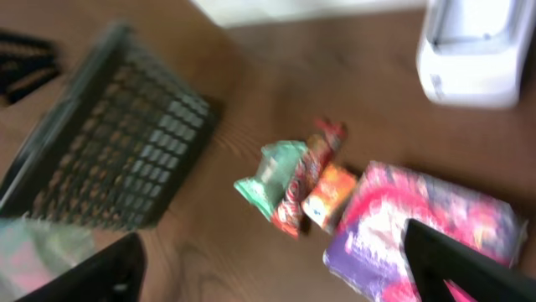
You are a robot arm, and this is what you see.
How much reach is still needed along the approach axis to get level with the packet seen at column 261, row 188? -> 10.9in
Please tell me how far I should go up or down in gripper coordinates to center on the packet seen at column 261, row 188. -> 6.0in down
